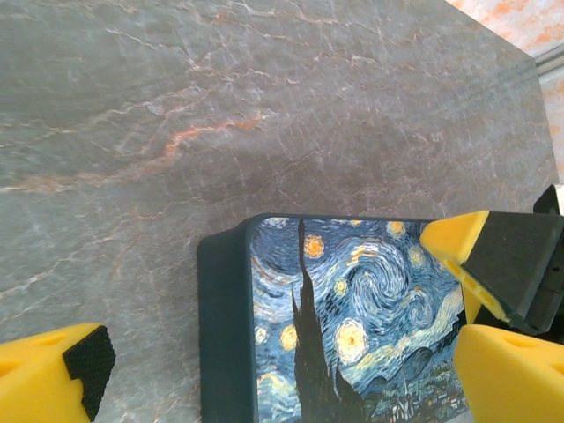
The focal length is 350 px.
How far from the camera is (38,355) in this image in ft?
0.235

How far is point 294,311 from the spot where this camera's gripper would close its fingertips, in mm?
78

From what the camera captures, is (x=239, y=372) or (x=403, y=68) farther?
(x=403, y=68)

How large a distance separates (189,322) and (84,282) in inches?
2.57

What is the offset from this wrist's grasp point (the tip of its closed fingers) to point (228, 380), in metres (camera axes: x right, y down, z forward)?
(-0.026, 0.049, 0.078)

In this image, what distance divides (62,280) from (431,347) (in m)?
0.222

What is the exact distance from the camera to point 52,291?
0.591ft

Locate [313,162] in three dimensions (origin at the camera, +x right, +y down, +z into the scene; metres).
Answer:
(0.030, -0.042, 0.293)

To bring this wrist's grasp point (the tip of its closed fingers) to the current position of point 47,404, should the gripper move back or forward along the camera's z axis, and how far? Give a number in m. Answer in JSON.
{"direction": "back", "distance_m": 0.024}

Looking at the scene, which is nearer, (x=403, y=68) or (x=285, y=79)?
(x=285, y=79)

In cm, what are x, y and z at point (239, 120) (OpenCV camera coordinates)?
(-2.9, -6.9, 26.1)

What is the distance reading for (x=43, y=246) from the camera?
0.596ft

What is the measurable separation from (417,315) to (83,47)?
0.265 metres

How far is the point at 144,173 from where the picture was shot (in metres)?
0.217

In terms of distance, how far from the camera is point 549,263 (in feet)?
0.576

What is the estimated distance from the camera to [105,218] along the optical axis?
0.200 m

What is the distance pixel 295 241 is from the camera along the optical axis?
17.7 centimetres

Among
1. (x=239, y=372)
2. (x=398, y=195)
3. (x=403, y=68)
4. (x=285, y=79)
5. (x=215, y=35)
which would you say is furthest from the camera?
(x=403, y=68)

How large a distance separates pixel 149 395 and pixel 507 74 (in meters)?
0.649

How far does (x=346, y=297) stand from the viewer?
189 millimetres

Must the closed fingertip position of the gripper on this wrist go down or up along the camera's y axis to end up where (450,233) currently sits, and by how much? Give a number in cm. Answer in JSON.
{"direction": "up", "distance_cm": 2.3}

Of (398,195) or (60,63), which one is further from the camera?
(398,195)

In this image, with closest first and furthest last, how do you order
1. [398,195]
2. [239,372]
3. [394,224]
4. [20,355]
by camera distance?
[20,355]
[239,372]
[394,224]
[398,195]

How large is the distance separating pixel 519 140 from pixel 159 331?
575 mm

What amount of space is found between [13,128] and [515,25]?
2.302 feet

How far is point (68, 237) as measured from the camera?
0.618ft

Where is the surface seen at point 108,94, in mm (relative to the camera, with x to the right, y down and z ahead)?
(-105, -73, 214)
